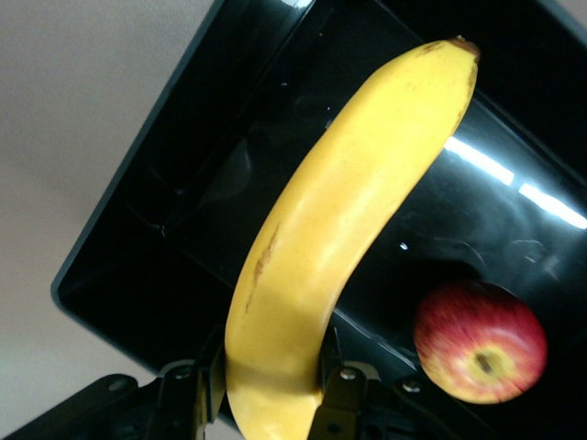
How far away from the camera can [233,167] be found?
0.845ft

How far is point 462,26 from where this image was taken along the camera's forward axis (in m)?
0.170

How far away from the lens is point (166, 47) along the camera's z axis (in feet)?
0.783

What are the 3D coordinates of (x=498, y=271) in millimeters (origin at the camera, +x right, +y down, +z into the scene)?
(148, 35, 258)

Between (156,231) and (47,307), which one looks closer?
(156,231)

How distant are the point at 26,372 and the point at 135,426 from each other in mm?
341

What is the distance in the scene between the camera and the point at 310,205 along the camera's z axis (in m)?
0.120

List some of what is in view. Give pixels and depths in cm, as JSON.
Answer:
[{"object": "banana", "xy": [348, 211], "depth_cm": 11.8}]

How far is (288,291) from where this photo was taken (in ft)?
0.410

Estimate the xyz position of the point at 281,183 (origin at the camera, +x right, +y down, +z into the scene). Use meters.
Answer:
(-0.011, -0.029, 0.257)

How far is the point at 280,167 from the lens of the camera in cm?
25.3

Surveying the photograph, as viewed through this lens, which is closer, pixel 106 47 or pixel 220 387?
pixel 220 387

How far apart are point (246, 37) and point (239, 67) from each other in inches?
0.91

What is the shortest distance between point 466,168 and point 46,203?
32.3 centimetres

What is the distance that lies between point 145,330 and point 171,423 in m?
0.147

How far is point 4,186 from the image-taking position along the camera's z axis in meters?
0.288

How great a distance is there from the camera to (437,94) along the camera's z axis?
11.4 centimetres

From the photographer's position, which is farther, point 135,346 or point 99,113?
point 99,113
